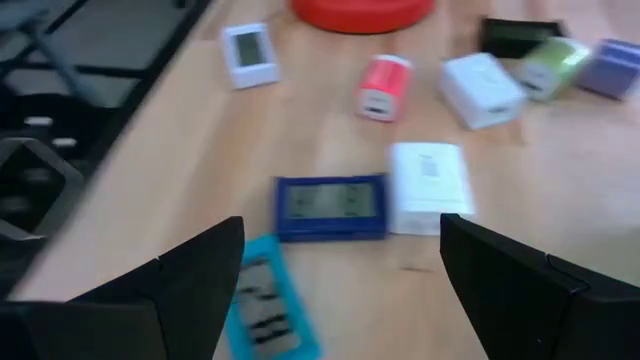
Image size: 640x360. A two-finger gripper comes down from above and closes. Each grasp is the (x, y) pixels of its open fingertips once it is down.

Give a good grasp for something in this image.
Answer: [[216, 66], [284, 51]]

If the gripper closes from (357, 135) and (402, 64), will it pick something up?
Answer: Yes

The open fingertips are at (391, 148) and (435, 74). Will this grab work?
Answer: No

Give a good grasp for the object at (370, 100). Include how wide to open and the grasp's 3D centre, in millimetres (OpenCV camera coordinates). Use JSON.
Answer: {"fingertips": [[350, 90], [418, 105]], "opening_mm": 50, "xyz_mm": [46, -56, 231]}

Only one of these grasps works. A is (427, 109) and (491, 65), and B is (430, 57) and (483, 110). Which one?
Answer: A

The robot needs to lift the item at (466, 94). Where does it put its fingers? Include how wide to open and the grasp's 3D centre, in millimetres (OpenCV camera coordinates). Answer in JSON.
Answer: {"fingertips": [[434, 74], [489, 134]], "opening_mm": 65, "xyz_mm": [99, -52, 226]}

